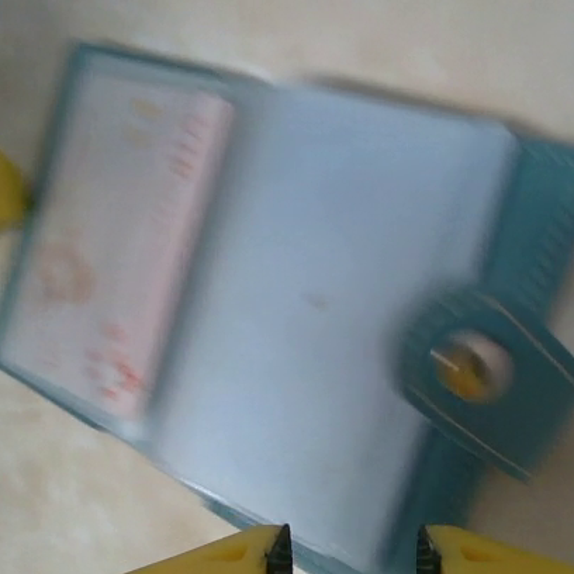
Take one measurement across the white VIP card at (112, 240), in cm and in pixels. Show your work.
Actual size: about 9.0 cm
Edges: (67, 395), (159, 83)
Size in pixels = sqrt((159 - 67)^2 + (395 - 83)^2) = 325 px
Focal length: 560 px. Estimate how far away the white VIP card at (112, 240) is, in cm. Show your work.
Depth = focal length * actual size / size in pixels = 560 * 9.0 / 325 = 15.5 cm
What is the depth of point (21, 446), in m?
0.18
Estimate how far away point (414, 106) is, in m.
0.13
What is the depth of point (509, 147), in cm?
10.8
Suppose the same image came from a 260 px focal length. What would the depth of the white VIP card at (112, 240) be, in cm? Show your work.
Depth = focal length * actual size / size in pixels = 260 * 9.0 / 325 = 7.2 cm
